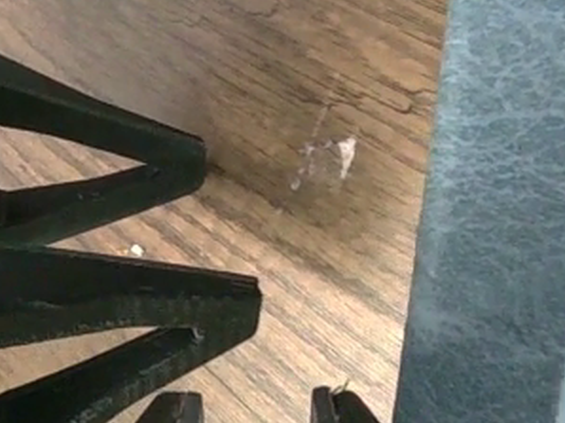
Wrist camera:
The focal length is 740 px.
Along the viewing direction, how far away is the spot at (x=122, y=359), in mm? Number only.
162
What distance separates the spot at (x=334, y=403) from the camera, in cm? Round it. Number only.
9
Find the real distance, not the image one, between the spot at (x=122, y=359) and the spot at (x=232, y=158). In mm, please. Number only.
67
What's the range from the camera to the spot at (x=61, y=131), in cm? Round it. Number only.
18
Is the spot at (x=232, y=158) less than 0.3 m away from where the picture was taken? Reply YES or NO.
YES
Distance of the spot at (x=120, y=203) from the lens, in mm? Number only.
204
